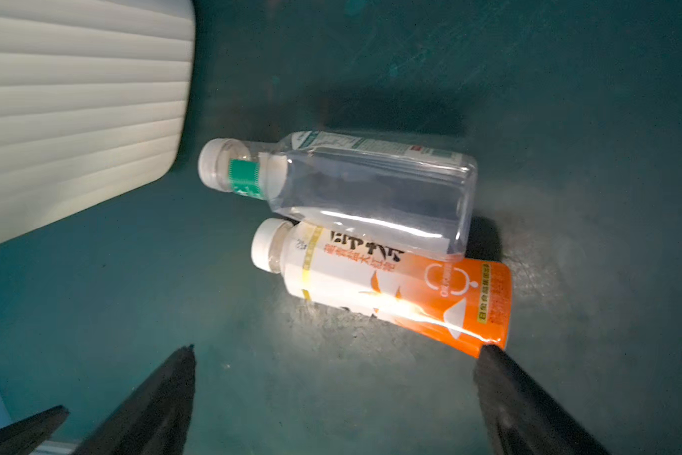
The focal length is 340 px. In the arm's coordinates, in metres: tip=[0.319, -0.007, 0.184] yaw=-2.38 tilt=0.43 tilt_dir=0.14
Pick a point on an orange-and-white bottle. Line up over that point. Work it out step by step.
Orange-and-white bottle: at (445, 299)
Going straight down, the gripper lands at: (396, 233)
Offset right in the picture ≈ 0.031 m
Offset up in the picture ≈ -0.037 m
Picture right, in the arm's axes = (cos(yaw), sin(yaw)) = (cos(-2.38), sin(-2.38)) = (-0.724, -0.690)
Picture up, in the arm's axes = (-sin(yaw), cos(yaw)) = (0.690, -0.724)
Move = offset right · picture right + offset up · picture up = 0.031 · (-0.724, -0.690) + (-0.037) · (0.690, -0.724) = (-0.048, 0.005) m
Goal = tip + move = (0.319, -0.007) + (-0.048, 0.005) = (0.271, -0.002) m
Distance to move = √((-0.048)² + 0.005²) = 0.048 m
Lined up before moving (within 0.02 m)? 0.048 ≥ 0.02, so no
